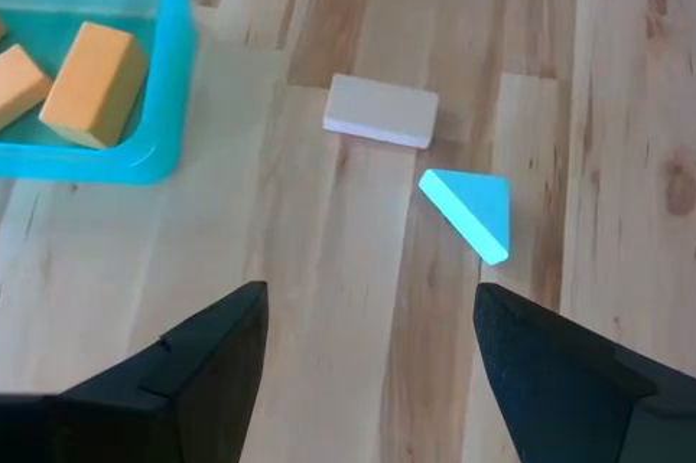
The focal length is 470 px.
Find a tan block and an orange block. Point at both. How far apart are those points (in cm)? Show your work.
Tan block: pixel (104, 69), depth ~ 24.6 cm
Orange block: pixel (7, 85), depth ~ 25.9 cm
Offset in the image plane ~ 6.1 cm
Depth offset = 25.9 - 24.6 = 1.3 cm
Straight-line distance = sqrt(offset in the image plane**2 + depth offset**2) = sqrt(6.1**2 + 1.3**2) = 6.2 cm
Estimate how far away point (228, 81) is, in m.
0.28
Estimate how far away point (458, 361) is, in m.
0.24
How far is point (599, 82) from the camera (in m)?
0.28
